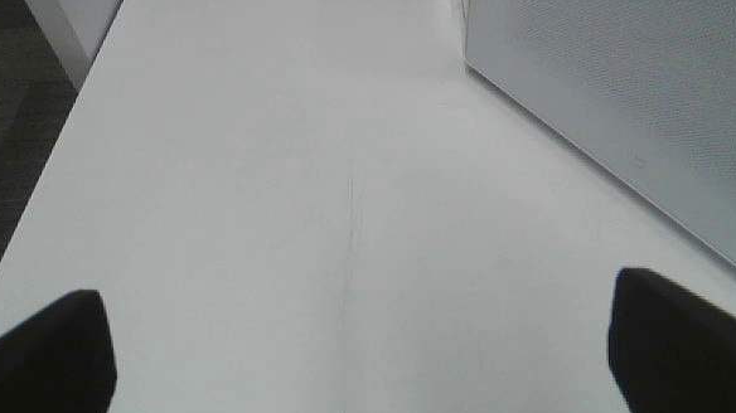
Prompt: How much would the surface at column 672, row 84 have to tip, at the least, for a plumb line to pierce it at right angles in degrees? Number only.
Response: 88

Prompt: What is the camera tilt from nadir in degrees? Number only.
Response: 38

